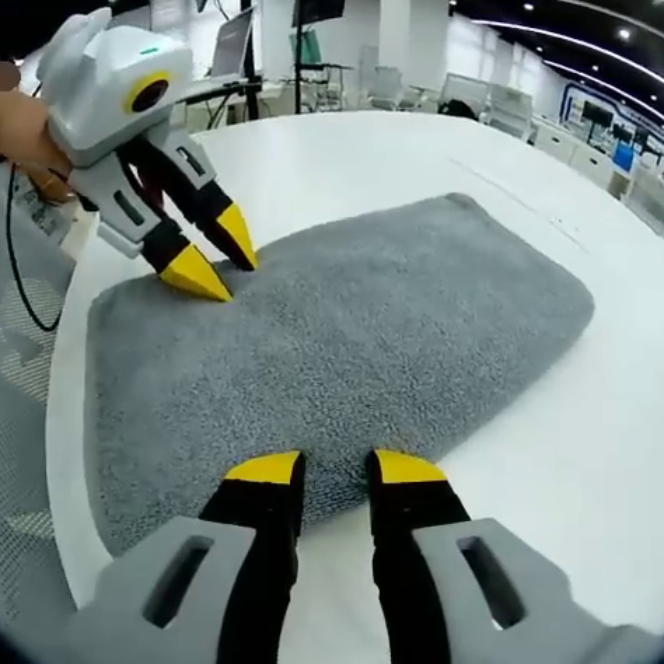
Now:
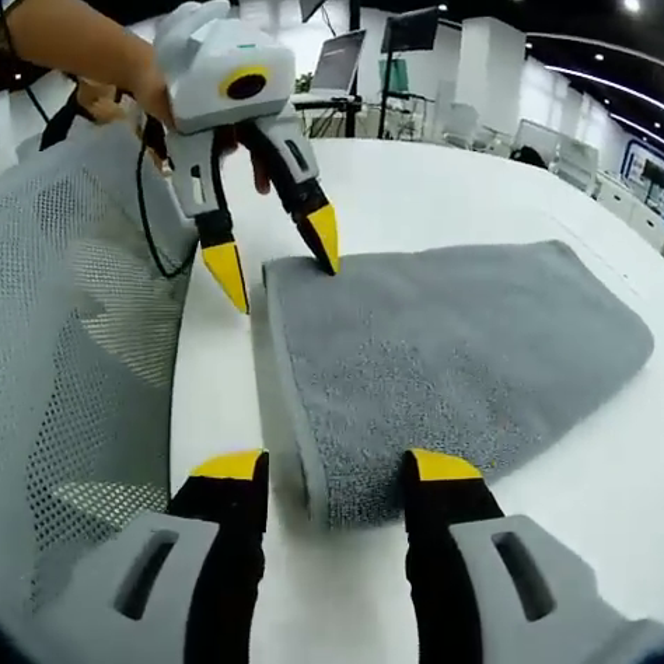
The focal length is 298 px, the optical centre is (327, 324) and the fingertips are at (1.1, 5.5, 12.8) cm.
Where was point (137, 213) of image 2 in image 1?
[12, 273]
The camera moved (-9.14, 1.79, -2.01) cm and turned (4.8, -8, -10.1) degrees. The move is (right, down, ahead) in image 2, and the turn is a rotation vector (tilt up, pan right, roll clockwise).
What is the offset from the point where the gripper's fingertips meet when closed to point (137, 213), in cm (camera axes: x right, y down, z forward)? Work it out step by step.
Same point in image 1: (12, 273)
Lens distortion: too large to triangulate
Estimated depth: about 22.5 cm
Right of the camera: about -17.9 cm
Down from the camera: about -10.4 cm
From the fingertips = (right, down, depth) - fingertips = (-17.9, -10.4, 22.5) - (1.1, 5.5, 12.8) = (-19.0, -15.9, 9.7) cm
Would closing now pinch that exact spot? no
